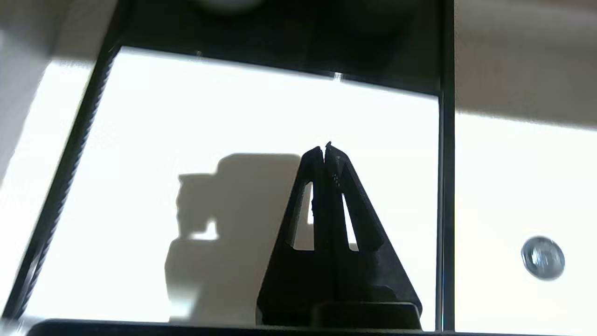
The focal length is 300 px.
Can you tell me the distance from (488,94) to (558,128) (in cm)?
6.0

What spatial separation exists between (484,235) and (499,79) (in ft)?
0.659

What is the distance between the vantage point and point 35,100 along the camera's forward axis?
24.0 cm

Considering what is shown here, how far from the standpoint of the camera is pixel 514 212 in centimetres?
38.6

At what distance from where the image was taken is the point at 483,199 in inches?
14.37

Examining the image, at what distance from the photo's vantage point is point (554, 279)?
0.378 meters

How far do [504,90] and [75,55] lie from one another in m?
0.380

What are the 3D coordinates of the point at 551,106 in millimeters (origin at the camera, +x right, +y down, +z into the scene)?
(231, -61, 275)

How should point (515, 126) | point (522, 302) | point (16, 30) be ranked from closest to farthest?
point (16, 30) → point (515, 126) → point (522, 302)

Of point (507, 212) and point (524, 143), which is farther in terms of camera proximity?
point (507, 212)

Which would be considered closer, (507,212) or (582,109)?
(582,109)

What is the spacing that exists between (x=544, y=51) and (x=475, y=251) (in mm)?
232

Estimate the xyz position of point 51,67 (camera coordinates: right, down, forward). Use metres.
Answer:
(-0.205, -0.087, 0.249)

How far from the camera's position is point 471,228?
0.380 metres

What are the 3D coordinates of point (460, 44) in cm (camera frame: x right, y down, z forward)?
(15.3, -12.2, 28.6)

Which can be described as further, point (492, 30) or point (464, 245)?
point (464, 245)

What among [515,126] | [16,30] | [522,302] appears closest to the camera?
[16,30]

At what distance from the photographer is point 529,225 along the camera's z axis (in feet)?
1.277

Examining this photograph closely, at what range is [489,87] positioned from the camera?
27.6 cm

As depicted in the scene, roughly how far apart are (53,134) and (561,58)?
0.454 m

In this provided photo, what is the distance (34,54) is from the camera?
238 mm

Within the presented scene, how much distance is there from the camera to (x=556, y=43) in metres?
0.284

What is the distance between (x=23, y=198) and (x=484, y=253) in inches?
18.40
